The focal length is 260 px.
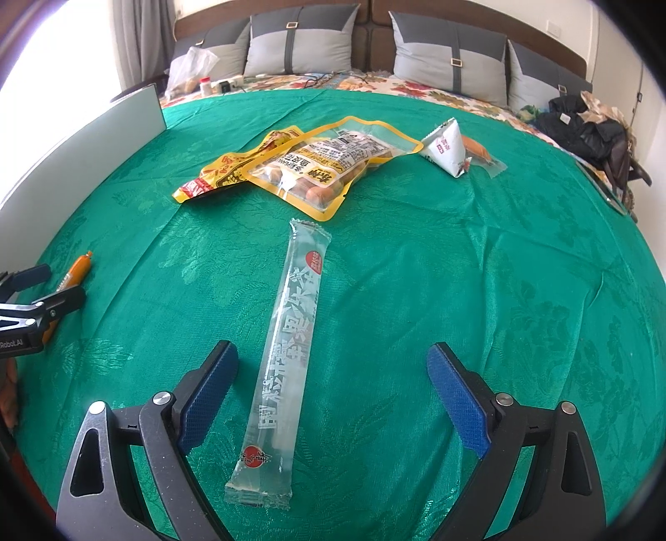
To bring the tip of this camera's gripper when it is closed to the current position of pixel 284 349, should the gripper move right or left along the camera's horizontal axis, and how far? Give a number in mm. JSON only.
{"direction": "left", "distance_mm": 20}

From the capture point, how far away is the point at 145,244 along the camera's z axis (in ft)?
0.55

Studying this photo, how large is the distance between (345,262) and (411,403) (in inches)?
3.44

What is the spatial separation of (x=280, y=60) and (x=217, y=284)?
50.61 inches

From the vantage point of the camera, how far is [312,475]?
85mm

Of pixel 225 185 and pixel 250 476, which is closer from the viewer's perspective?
pixel 250 476

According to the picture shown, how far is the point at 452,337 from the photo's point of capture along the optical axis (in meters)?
0.12

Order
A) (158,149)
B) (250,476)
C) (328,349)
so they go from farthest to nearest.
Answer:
(158,149)
(328,349)
(250,476)

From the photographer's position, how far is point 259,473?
7.2 cm

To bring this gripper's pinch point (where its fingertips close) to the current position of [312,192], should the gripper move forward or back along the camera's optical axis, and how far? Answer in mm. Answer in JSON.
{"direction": "forward", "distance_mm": 39}

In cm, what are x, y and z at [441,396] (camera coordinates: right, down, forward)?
(4.7, 5.0, 9.2)

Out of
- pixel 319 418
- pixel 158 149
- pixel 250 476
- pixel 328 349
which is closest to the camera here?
pixel 250 476

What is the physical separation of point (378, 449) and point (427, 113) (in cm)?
45.5

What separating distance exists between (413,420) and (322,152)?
7.63 inches

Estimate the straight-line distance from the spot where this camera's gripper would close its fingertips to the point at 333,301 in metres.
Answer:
0.03

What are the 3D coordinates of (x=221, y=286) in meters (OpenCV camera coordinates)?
(-0.064, 0.005, 0.143)

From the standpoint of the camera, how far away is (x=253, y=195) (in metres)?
0.20

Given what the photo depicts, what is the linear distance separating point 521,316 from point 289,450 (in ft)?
0.49

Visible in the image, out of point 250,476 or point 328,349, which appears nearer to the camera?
point 250,476

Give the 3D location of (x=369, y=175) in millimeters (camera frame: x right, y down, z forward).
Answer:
(36, -90, 212)

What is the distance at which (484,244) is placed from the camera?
0.16 m

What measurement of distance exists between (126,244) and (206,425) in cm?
18.2

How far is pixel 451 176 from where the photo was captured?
0.21m

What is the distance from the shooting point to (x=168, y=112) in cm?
44.1

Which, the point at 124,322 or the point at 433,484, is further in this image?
the point at 124,322

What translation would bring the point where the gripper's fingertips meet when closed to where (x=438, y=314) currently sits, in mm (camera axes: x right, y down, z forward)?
(59, -16, 1)

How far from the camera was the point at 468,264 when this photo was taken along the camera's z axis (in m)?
0.15
